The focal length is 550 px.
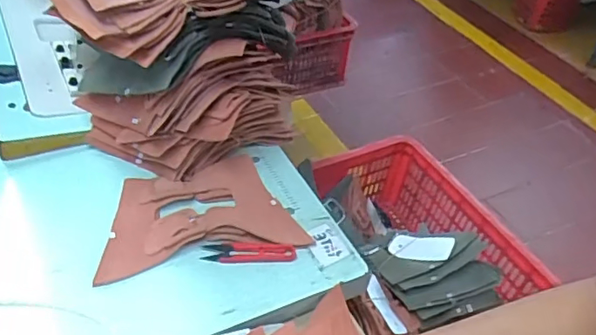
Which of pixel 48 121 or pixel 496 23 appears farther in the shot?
pixel 496 23

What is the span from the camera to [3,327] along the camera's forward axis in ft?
1.681

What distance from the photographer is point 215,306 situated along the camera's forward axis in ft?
1.827

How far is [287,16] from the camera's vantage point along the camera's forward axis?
1310 millimetres

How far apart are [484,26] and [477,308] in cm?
199.0

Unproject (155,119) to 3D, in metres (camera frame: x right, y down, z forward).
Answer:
(-0.158, -0.054, 0.611)

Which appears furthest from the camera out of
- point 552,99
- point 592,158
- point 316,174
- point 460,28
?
point 460,28

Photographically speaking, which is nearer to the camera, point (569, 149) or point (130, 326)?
point (130, 326)

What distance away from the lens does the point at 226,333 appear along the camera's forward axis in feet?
1.754

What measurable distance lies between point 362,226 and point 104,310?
1.882 feet

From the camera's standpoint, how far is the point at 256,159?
0.729 m

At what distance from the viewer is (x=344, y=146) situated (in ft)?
6.693

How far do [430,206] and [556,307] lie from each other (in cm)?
72.5

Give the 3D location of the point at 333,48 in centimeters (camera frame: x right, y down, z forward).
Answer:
(9.1, -30.5, 141.3)

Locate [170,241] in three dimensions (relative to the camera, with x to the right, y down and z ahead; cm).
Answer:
(-13.6, 7.8, 58.5)

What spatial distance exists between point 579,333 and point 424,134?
1.747 m

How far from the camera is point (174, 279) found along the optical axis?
58.4 cm

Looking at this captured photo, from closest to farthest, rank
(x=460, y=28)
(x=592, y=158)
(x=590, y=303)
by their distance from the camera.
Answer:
(x=590, y=303) → (x=592, y=158) → (x=460, y=28)

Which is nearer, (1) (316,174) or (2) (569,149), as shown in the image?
(1) (316,174)

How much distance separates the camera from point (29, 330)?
517 mm

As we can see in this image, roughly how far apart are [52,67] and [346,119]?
4.376 feet

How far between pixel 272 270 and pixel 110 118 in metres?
0.273

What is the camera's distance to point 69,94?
0.732 metres
